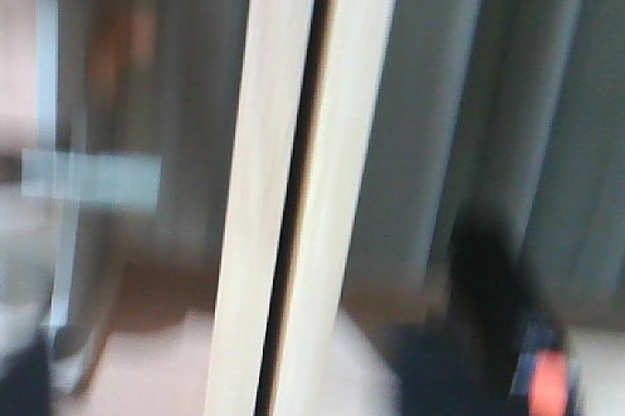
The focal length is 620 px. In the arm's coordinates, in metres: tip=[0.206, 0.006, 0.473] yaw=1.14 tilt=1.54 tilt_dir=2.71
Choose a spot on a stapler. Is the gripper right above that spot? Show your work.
Stapler: at (545, 382)
Spot straight below the gripper: below the image
Gap right in the image ≈ 0.169 m
Gap up in the image ≈ 0.147 m
Image right, in the arm's axes = (cos(yaw), sin(yaw)) = (cos(1.14), sin(1.14)) = (0.418, 0.909)
Image up, in the arm's axes = (-sin(yaw), cos(yaw)) = (-0.909, 0.418)
Move = gap right · image right + gap up · image up = 0.169 · (0.418, 0.909) + 0.147 · (-0.909, 0.418) = (-0.063, 0.215) m
Goal = tip + move = (0.206, 0.006) + (-0.063, 0.215) = (0.143, 0.221) m
Distance to move = √((-0.063)² + 0.215²) = 0.224 m
Lined up (within 0.02 m)? 0.224 ≥ 0.02, so no
